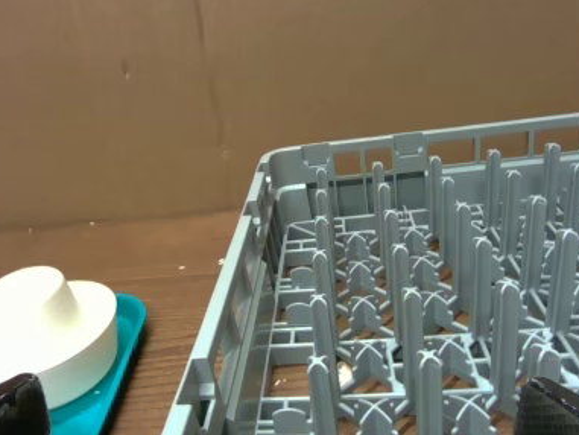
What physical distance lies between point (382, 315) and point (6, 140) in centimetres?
53.6

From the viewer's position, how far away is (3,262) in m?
0.605

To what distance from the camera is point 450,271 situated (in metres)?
0.454

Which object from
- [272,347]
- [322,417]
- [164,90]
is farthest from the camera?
[164,90]

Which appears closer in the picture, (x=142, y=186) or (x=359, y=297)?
(x=359, y=297)

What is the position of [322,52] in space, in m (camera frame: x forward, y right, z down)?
(0.562, 0.038, -0.187)

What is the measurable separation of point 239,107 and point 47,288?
32.8cm

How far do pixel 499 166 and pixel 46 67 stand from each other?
525 millimetres

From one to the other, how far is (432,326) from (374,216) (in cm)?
16.8

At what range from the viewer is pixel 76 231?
26.06 inches

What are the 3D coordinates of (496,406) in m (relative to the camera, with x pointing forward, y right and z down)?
(0.293, 0.123, 0.113)

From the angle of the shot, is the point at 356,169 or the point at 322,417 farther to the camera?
the point at 356,169

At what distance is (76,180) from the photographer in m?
0.655

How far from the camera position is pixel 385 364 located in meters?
0.334

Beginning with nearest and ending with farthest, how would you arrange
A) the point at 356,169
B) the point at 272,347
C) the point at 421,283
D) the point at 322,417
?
the point at 322,417, the point at 272,347, the point at 421,283, the point at 356,169

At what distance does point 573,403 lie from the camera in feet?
0.263

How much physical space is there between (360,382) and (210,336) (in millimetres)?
135

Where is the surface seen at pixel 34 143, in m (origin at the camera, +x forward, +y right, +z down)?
(0.637, -0.335, -0.097)

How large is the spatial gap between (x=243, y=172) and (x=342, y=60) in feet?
0.601

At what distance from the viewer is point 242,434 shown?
0.276 metres

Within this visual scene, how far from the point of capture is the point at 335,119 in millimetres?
594

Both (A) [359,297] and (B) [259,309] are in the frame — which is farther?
(A) [359,297]

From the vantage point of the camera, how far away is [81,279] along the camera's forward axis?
0.539 metres
